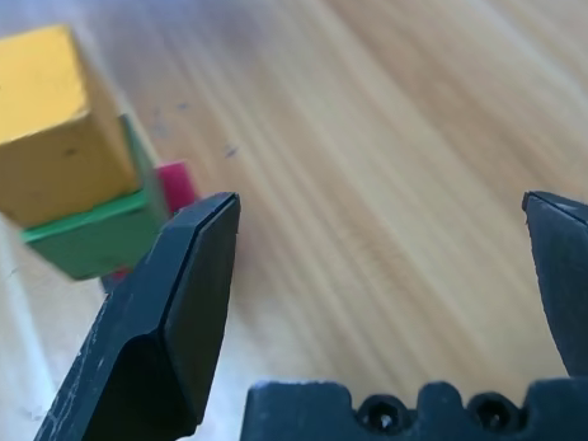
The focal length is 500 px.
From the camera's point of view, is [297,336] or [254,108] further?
[254,108]

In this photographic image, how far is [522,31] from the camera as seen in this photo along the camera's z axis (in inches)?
11.73

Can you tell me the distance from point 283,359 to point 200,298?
0.131 m

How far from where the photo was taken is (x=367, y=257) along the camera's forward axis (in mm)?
239

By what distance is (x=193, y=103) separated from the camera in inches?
11.22

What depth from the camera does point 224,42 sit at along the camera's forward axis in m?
0.305

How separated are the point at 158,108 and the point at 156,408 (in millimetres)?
226

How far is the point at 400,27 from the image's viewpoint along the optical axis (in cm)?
30.4

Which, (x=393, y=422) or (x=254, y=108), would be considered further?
(x=254, y=108)

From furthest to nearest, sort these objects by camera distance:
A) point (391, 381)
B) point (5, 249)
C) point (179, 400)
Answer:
1. point (5, 249)
2. point (391, 381)
3. point (179, 400)

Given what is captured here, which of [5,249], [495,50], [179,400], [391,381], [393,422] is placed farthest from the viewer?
[495,50]

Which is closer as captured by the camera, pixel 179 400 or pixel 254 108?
pixel 179 400

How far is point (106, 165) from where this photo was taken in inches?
6.10

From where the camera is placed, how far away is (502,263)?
0.766 feet

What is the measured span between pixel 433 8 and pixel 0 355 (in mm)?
305

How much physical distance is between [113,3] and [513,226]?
283 mm

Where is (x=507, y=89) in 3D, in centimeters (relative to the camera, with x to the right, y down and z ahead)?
(12.4, -7.7, 27.8)

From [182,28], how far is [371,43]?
12.0 cm

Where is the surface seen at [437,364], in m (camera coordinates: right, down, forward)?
(0.062, 0.062, 0.216)

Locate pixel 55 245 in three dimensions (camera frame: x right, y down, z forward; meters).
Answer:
(-0.079, 0.008, 0.170)

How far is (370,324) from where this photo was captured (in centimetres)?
22.5

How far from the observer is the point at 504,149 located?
261 mm

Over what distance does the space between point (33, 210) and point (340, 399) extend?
0.132 m
